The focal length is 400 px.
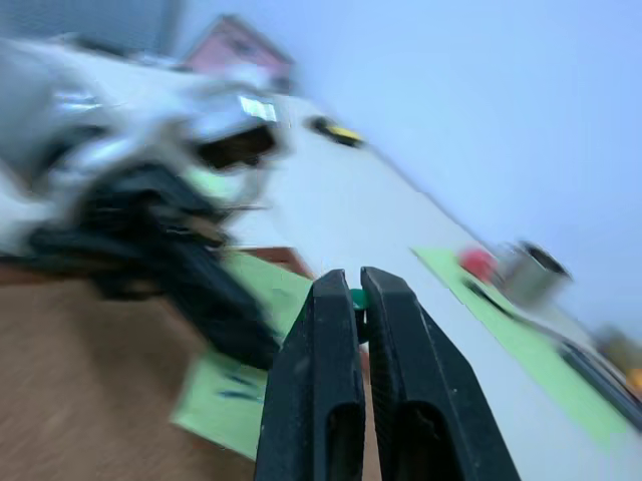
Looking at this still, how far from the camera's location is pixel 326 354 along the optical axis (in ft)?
0.215

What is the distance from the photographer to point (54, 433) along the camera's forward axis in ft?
0.611

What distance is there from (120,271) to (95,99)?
9.0 centimetres

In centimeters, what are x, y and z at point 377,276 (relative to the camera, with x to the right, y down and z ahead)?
(1.4, 0.8, 8.9)

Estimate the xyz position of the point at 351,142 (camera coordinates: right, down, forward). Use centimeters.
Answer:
(7.5, -20.4, 81.1)

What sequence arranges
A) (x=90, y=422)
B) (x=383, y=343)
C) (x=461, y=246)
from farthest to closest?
(x=461, y=246), (x=90, y=422), (x=383, y=343)

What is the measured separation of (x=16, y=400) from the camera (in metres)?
0.190

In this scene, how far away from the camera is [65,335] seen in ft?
0.742

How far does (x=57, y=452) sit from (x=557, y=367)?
0.492 m

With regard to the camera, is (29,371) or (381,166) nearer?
(29,371)

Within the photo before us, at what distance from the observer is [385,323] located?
7.3 cm

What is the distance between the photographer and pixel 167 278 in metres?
0.164

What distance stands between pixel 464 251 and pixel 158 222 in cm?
56.2

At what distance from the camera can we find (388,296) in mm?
79

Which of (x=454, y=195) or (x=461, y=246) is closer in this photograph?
(x=461, y=246)

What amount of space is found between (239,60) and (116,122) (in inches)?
37.17

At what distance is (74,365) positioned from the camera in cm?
21.5

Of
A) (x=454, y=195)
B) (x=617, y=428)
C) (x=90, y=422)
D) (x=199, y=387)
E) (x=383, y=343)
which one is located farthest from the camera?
(x=454, y=195)

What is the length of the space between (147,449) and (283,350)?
6.74 inches

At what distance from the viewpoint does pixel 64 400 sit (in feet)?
0.653

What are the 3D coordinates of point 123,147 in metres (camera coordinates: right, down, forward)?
(-0.079, -0.039, 0.162)

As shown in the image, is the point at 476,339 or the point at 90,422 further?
the point at 476,339

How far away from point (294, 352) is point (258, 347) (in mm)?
94
